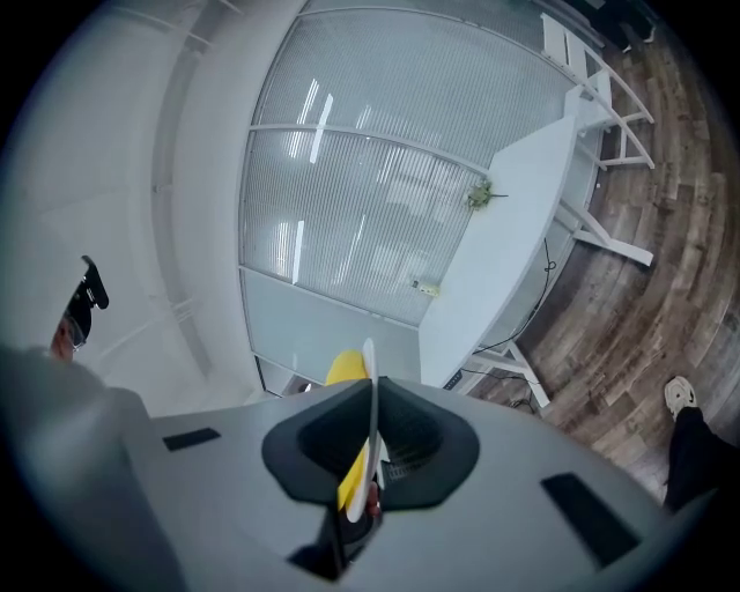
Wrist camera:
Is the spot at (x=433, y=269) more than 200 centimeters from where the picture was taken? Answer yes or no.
No.
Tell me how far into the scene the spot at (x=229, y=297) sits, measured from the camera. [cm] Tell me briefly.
About 151.7 centimeters.
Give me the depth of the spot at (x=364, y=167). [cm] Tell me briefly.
That's 88.5 centimeters.
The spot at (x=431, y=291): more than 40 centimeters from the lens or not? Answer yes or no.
Yes.
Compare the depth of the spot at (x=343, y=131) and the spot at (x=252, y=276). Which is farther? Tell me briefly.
The spot at (x=252, y=276) sits farther back.
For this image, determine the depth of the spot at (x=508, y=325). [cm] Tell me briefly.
That's 107.3 centimeters.
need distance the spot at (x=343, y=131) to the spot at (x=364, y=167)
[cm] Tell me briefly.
Close to 26.4 centimeters.
